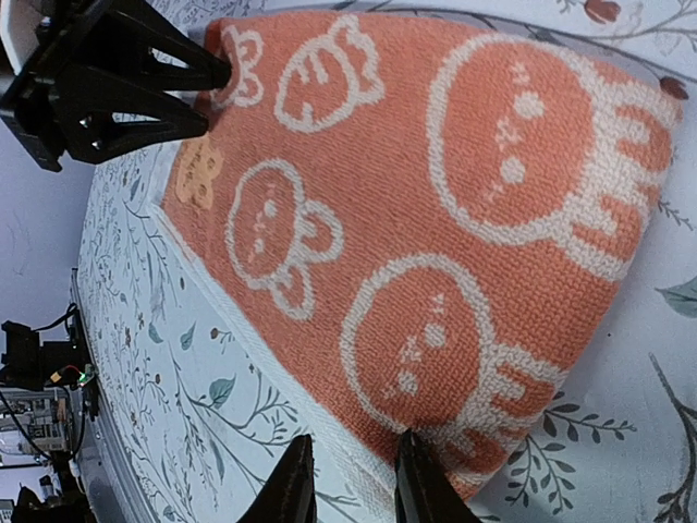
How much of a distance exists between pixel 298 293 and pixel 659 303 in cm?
10.4

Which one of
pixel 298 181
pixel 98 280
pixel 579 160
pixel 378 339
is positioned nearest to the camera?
pixel 579 160

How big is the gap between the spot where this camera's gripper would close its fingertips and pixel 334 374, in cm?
2.5

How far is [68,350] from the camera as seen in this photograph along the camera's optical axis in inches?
16.44

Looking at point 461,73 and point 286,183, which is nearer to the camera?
point 461,73

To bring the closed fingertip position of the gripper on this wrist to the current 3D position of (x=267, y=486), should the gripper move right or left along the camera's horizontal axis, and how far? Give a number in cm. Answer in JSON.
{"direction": "left", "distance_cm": 1.9}

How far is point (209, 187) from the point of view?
0.554 feet

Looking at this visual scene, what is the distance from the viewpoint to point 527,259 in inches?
2.84

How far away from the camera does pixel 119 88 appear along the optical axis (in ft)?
0.436

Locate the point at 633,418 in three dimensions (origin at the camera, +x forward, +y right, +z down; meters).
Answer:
(0.064, 0.066, 0.037)

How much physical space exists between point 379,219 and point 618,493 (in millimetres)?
97

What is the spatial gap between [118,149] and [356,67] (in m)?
0.145

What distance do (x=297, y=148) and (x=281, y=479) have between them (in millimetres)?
103

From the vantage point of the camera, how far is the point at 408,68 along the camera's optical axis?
3.58 inches

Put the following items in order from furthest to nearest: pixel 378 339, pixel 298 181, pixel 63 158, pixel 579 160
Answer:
pixel 63 158
pixel 298 181
pixel 378 339
pixel 579 160

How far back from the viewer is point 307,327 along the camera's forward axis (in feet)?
0.388

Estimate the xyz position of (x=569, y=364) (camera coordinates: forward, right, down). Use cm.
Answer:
(6.7, 4.6, 2.2)

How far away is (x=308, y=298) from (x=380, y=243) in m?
0.033

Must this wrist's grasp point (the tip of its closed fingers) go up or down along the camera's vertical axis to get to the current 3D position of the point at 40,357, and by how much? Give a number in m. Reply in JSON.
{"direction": "down", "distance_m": 0.087}

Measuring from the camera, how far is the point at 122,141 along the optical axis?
0.168m

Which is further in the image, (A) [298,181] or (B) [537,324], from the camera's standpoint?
(A) [298,181]

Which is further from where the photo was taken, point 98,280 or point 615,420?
point 98,280

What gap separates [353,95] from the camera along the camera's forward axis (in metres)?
0.107

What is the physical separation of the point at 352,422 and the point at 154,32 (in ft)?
0.646

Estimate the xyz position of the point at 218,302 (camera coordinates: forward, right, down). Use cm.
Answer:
(16.1, -6.0, 2.0)

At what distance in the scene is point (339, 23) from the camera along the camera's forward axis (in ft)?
0.350

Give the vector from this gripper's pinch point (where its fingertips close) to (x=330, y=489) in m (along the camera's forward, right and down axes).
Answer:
(0.028, -0.009, 0.035)
